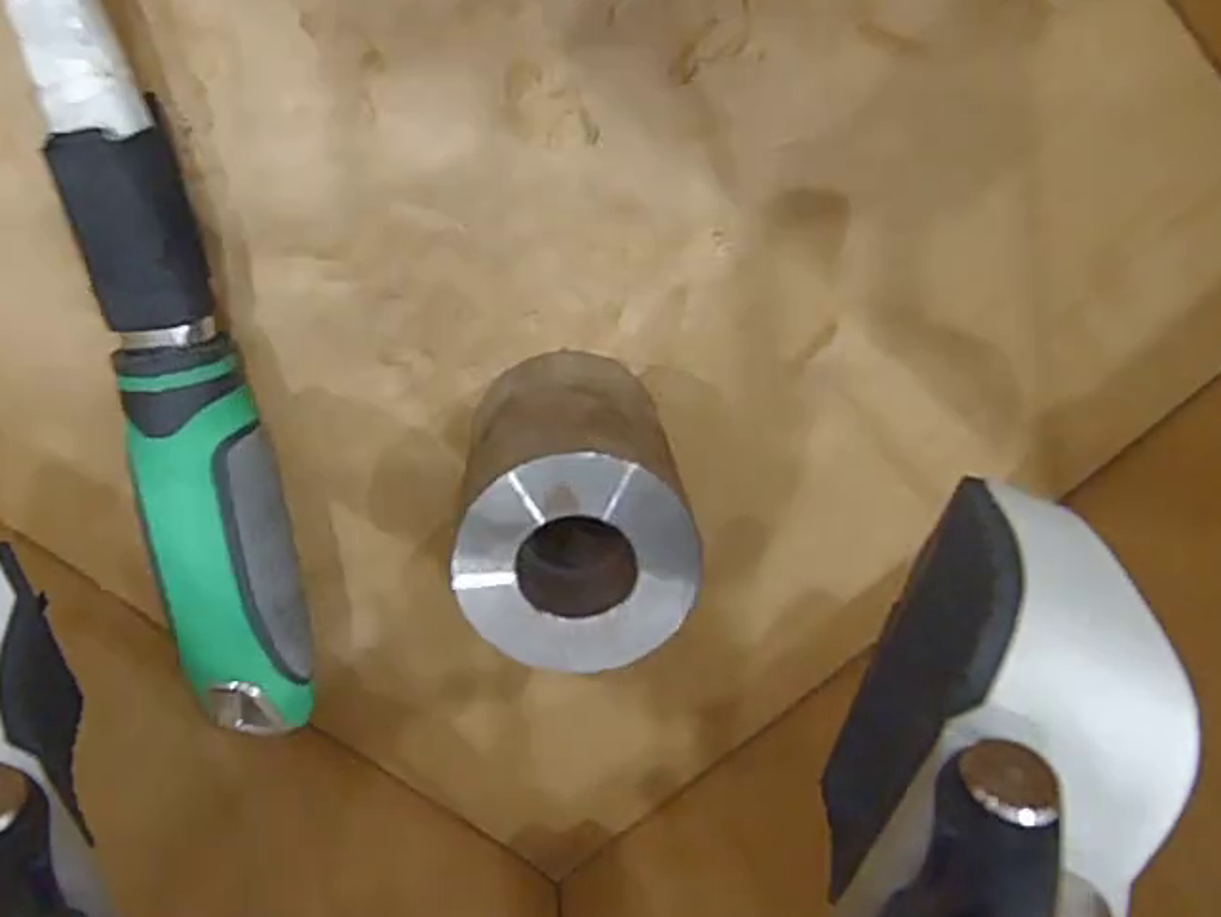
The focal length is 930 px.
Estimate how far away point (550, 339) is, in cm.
17.4
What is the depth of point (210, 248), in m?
0.167
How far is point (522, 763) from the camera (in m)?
0.219
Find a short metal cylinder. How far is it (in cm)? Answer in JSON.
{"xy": [581, 546], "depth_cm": 14.7}
